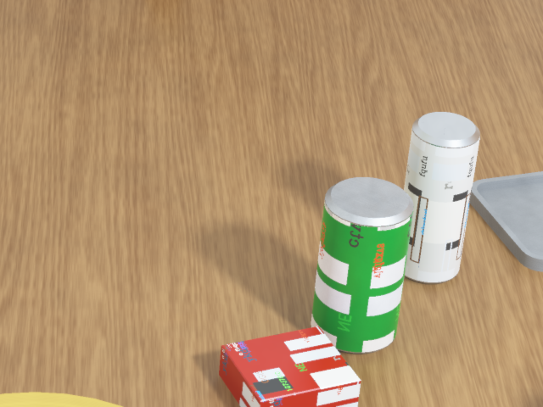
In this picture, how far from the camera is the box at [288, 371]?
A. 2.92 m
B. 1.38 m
B

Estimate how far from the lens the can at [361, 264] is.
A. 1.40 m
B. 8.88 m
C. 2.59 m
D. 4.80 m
A

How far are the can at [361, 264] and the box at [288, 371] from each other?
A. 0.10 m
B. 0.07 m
A

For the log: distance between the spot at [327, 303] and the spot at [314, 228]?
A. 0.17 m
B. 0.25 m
A

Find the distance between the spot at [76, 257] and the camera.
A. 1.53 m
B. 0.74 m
A

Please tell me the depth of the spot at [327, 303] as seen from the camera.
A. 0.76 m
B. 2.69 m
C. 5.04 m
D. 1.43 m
D

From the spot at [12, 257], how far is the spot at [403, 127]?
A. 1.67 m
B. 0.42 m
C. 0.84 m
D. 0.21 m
B

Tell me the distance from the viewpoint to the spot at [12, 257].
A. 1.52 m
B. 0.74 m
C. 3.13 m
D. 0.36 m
A

